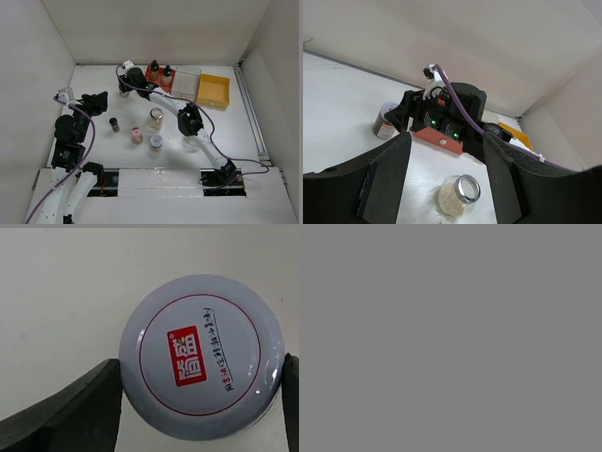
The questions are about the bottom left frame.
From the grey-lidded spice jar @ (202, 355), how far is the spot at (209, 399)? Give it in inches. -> roughly 0.6 inches
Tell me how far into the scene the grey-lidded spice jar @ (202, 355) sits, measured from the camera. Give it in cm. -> Close to 14.1 centimetres.
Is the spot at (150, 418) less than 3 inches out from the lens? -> No.
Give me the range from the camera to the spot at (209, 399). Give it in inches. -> Around 5.4 inches.
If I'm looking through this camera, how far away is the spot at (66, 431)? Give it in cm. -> Estimated at 9.8 centimetres.
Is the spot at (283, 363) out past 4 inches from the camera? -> Yes.
